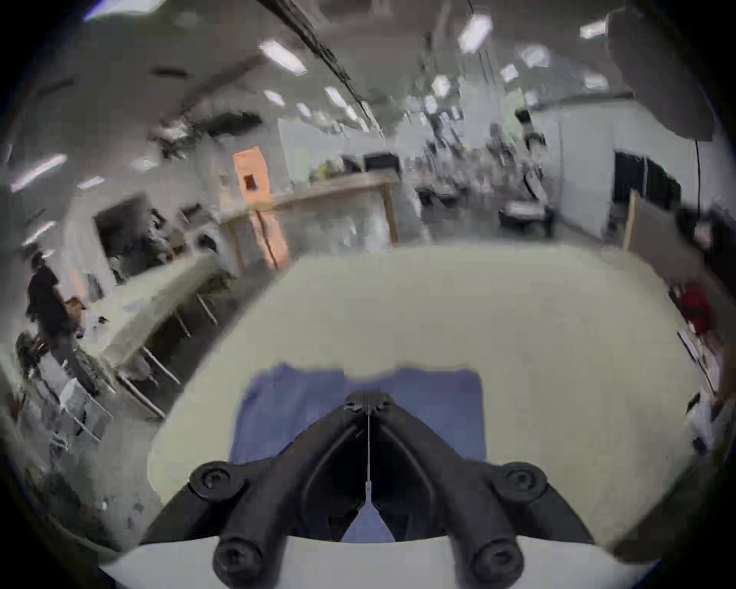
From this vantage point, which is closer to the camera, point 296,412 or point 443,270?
point 296,412

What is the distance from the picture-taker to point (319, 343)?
503mm

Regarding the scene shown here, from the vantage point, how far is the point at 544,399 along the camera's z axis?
28.5 cm

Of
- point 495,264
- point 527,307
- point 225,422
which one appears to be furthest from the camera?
point 495,264

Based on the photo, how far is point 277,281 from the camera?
0.80 meters

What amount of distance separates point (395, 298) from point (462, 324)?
19.5 centimetres

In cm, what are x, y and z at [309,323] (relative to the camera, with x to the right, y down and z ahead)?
(-15.9, 7.7, 57.0)

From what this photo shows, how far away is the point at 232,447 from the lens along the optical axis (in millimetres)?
304

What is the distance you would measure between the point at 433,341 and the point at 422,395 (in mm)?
133

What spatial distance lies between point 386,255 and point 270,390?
61.5 cm

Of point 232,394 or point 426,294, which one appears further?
point 426,294

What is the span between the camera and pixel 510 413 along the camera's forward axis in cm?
28.8

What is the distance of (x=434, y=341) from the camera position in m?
0.46

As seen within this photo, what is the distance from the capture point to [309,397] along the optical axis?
38.8 cm

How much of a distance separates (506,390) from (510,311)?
0.758 ft

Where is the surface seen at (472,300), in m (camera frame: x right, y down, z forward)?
(0.279, 0.015, 0.539)

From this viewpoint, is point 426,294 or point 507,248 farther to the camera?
point 507,248

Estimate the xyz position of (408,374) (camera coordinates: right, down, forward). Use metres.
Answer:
(0.078, 0.154, 0.400)

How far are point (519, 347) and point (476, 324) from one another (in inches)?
4.64

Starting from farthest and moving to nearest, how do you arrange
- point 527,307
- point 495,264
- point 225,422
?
point 495,264
point 527,307
point 225,422

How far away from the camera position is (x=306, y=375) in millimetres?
433

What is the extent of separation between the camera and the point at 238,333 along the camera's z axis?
58.1cm

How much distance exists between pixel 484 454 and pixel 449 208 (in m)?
3.08
